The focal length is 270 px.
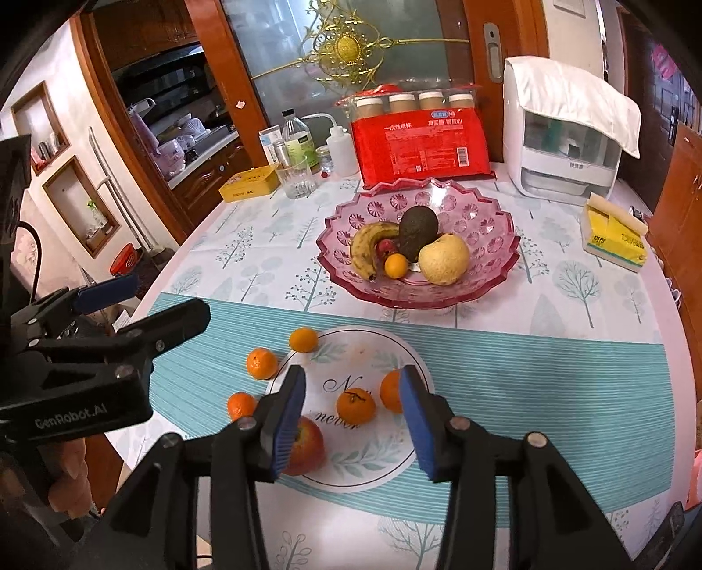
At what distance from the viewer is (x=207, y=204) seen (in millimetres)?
1422

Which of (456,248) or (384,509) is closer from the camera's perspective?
(384,509)

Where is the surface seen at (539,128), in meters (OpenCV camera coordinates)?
(0.338, -0.313, 0.317)

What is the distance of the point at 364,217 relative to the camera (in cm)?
42.5

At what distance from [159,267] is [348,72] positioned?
1.503 metres

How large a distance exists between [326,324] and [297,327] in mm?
44

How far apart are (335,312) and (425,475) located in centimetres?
24.1

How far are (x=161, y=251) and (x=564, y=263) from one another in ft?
6.025

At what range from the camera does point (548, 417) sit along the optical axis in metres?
0.218

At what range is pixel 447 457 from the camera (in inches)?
2.50

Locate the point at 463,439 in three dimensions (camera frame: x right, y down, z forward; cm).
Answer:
(3.3, 4.1, 6.7)

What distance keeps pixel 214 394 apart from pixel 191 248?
0.442 m

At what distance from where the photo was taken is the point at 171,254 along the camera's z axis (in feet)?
4.504

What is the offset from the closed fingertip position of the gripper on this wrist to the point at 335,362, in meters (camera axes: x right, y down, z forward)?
(-0.022, 0.039, 0.196)

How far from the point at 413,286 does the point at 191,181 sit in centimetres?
154.3

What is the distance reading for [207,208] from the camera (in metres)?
1.429

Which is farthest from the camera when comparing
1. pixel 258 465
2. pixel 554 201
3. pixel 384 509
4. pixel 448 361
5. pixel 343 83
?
pixel 343 83

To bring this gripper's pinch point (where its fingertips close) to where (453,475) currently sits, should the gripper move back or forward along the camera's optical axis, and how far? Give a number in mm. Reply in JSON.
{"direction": "back", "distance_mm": 69}

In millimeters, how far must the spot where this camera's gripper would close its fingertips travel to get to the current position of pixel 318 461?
165

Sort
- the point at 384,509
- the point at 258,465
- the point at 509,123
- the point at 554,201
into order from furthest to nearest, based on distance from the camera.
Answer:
the point at 554,201 > the point at 509,123 > the point at 384,509 > the point at 258,465

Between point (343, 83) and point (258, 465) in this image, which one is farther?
point (343, 83)

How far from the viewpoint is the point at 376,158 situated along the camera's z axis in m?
0.490

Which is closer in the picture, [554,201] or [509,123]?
[509,123]

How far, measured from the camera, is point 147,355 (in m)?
0.078

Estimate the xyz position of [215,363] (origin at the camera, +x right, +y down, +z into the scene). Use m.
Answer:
(-0.207, 0.094, 0.362)

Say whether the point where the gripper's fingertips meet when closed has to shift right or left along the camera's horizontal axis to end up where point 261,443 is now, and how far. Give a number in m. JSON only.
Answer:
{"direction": "left", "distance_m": 0.029}

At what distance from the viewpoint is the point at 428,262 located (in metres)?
0.321
